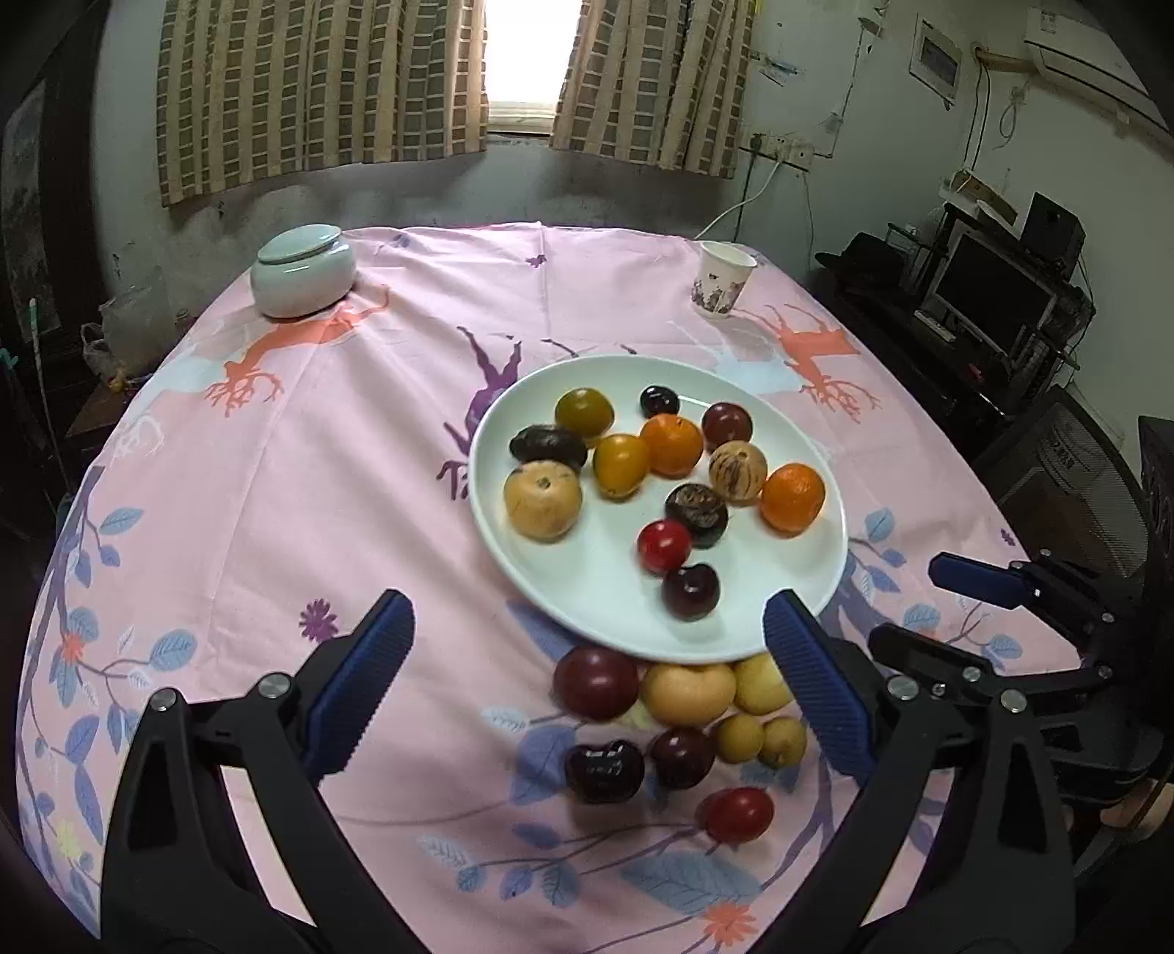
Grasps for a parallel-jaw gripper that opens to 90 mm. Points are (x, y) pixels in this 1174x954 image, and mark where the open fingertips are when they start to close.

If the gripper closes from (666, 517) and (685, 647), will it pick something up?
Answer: No

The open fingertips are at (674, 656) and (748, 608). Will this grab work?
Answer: No

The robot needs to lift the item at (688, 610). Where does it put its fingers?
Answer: [[629, 601], [714, 559]]

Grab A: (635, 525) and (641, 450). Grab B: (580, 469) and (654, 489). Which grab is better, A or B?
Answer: B

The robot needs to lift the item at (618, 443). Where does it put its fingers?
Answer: [[575, 470], [659, 493]]

